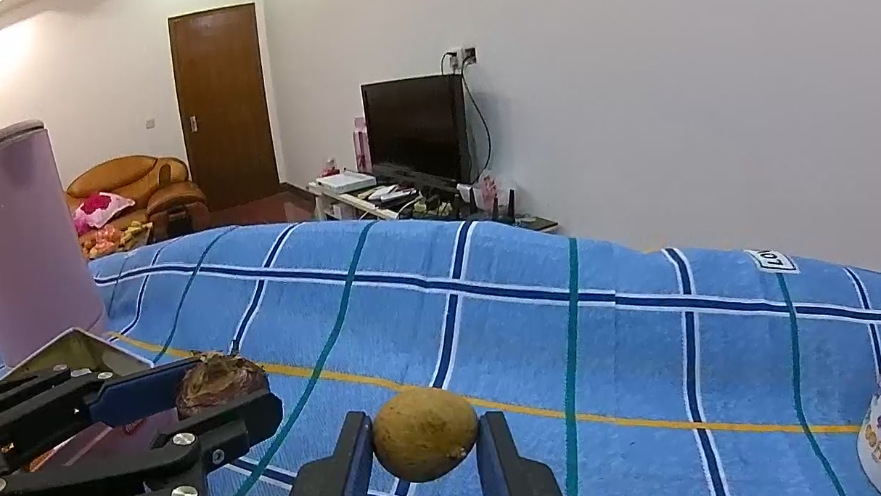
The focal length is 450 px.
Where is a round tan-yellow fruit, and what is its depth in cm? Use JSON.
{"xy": [425, 444], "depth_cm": 10.9}
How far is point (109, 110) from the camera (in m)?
3.024
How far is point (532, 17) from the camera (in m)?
1.242
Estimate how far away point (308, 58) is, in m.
2.867
